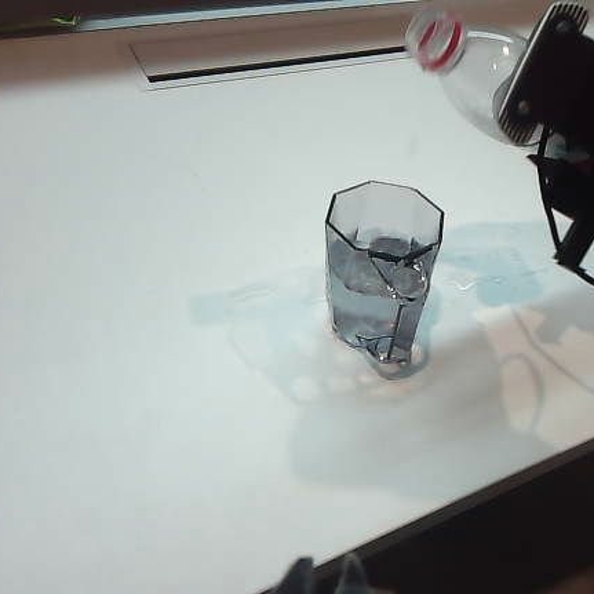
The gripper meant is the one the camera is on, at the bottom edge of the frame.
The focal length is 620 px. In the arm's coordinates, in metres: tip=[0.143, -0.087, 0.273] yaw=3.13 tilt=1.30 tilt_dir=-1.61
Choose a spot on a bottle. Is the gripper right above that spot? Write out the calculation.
Bottle: at (474, 61)
Where the gripper would land: below the picture
Offset right in the picture ≈ 0.062 m
Offset up in the picture ≈ 0.348 m
Picture right, in the arm's axes = (cos(yaw), sin(yaw)) = (cos(3.13), sin(3.13)) = (-1.000, 0.012)
Picture up, in the arm's axes = (-sin(yaw), cos(yaw)) = (-0.012, -1.000)
Move = offset right × picture right + offset up × picture up = 0.062 × (-1.000, 0.012) + 0.348 × (-0.012, -1.000) = (-0.066, -0.347) m
Goal = tip + move = (0.143, -0.087) + (-0.066, -0.347) = (0.077, -0.434) m
Length of the move = √((-0.066)² + (-0.347)²) = 0.353 m
Lined up (within 0.02 m)? 0.353 ≥ 0.02, so no
